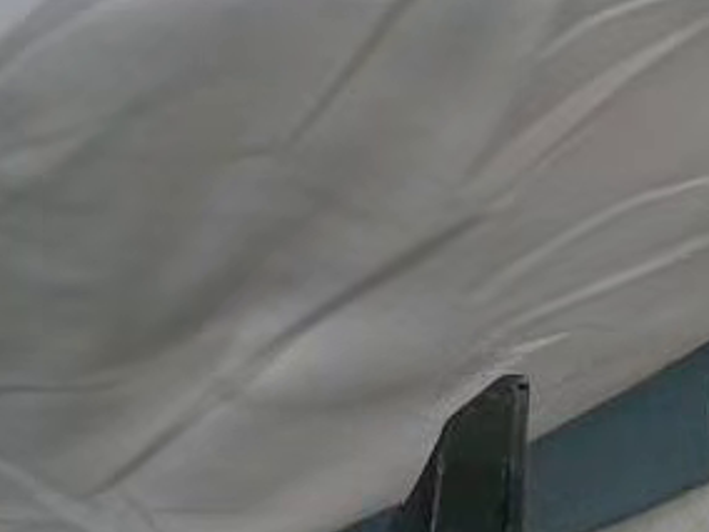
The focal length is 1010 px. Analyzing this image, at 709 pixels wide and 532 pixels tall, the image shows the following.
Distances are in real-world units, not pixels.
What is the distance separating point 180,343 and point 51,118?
0.070 m

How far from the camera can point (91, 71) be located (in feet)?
0.650

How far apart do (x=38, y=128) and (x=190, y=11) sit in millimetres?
36

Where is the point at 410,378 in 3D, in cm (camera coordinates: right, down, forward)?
(1.7, 3.2, 28.8)

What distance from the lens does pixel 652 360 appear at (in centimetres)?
32.4

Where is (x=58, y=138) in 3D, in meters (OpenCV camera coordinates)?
(-0.055, -0.024, 0.205)

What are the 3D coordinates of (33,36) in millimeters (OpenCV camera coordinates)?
(-55, -40, 191)

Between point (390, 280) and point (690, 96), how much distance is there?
0.287ft

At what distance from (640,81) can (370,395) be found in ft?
0.378

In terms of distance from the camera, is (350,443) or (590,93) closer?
(590,93)

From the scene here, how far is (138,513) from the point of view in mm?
295

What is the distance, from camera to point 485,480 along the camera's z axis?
8.4 centimetres

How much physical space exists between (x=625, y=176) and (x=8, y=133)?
0.469ft

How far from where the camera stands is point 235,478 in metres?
0.297

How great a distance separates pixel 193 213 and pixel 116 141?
25 millimetres

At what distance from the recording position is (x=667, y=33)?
226 mm

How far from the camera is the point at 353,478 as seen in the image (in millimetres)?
314

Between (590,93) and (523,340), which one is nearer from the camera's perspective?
(590,93)

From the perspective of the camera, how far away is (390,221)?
244 millimetres

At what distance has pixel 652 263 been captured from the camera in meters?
0.284

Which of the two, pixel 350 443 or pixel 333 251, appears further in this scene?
pixel 350 443
